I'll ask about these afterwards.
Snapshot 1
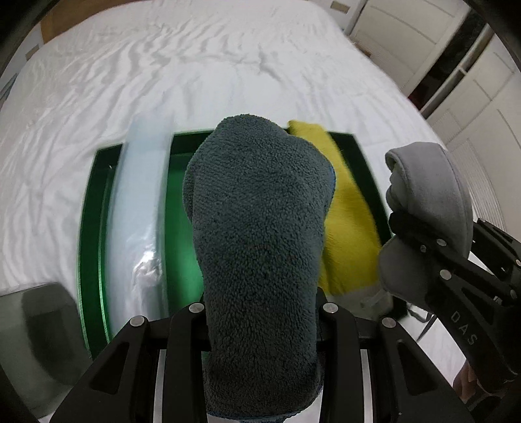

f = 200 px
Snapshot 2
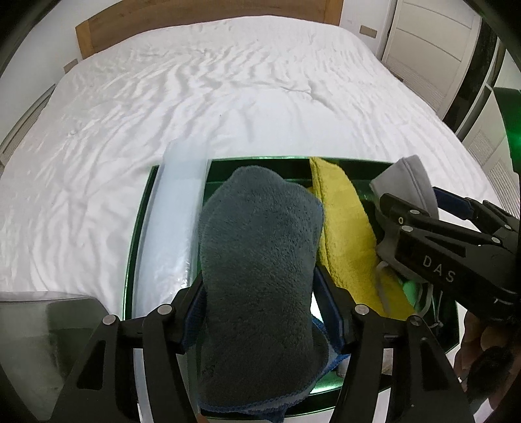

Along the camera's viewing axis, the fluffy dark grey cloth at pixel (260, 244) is 92 mm out.
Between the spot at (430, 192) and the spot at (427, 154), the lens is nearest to the spot at (430, 192).
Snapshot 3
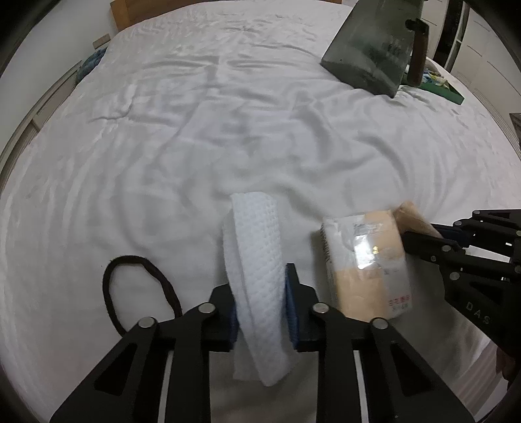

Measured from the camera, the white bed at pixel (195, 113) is 181 mm away.
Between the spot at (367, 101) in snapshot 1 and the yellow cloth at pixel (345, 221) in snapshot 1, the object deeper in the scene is the spot at (367, 101) in snapshot 1.
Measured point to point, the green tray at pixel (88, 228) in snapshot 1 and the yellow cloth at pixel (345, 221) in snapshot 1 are 200 mm apart.
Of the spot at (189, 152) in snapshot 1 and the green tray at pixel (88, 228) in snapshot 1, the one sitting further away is the spot at (189, 152) in snapshot 1.
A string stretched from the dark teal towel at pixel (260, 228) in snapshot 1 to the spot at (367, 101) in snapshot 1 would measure 323 mm.
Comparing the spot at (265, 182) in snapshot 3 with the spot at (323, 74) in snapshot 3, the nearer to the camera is the spot at (265, 182) in snapshot 3.
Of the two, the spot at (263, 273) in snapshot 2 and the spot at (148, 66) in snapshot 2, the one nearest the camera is the spot at (263, 273) in snapshot 2.
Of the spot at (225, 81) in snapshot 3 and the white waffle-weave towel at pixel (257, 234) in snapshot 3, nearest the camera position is the white waffle-weave towel at pixel (257, 234) in snapshot 3.
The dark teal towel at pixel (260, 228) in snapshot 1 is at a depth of 62 mm.
